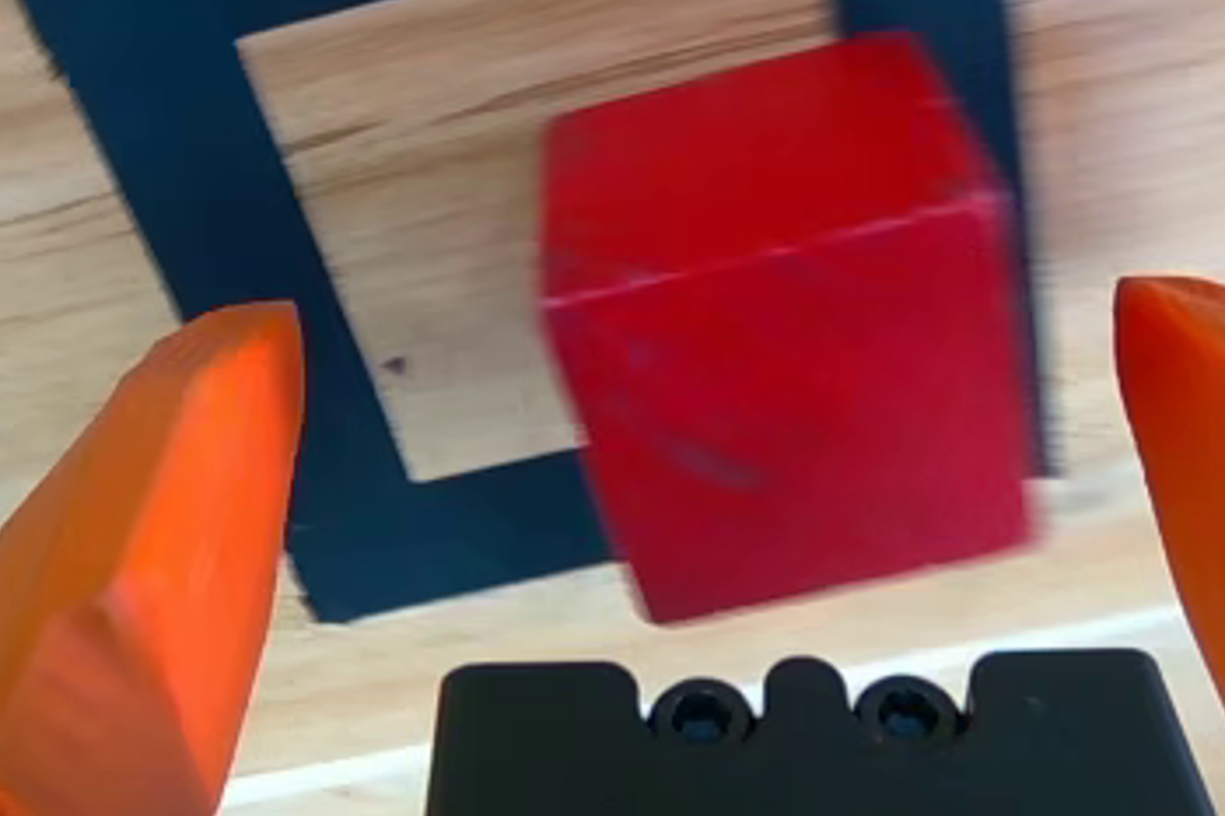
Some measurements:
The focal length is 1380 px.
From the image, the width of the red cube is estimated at 4.0 cm.
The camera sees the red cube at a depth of 11.9 cm.
